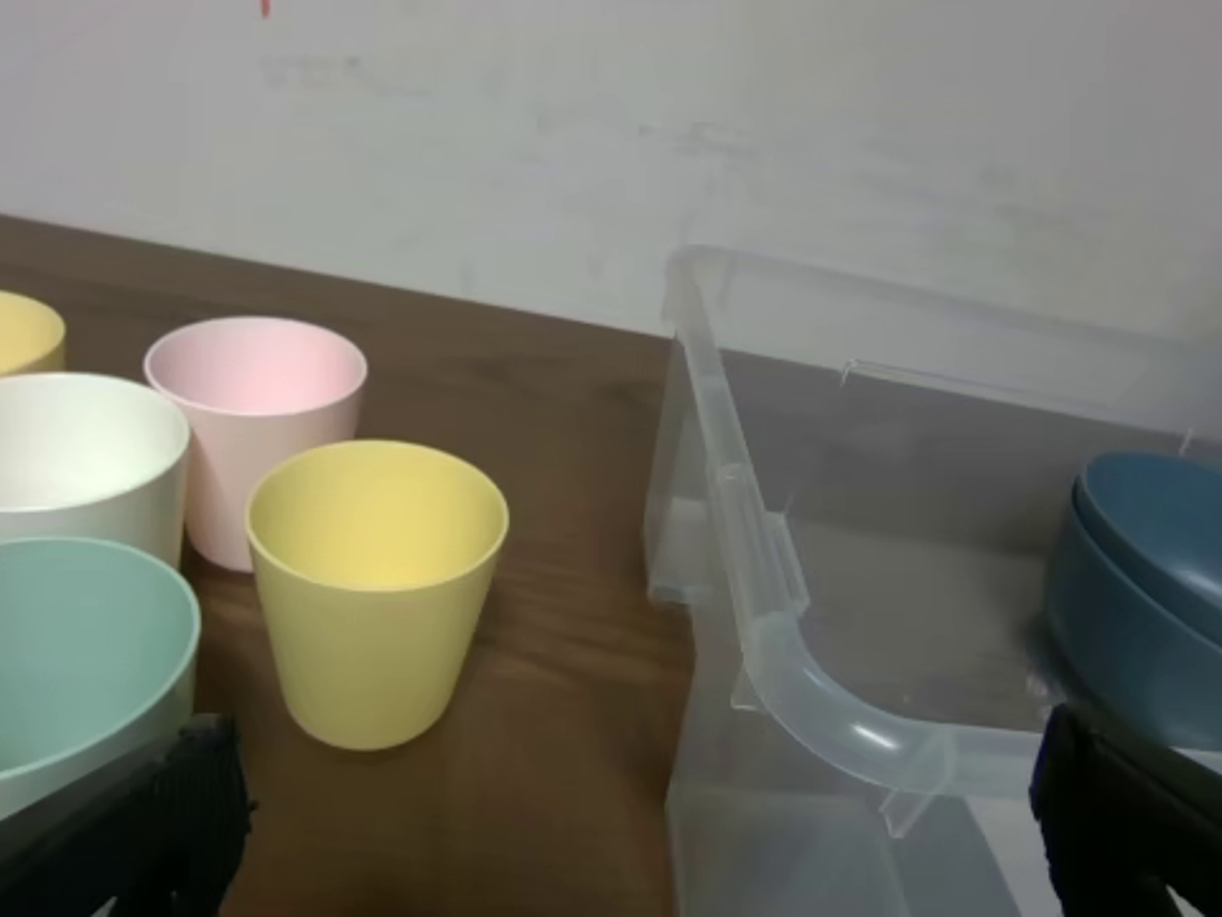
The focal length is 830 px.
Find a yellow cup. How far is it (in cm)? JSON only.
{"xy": [378, 520], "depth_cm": 29.3}
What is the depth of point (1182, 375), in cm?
39.4
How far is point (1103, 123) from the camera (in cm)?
54.1
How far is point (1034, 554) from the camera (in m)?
0.451
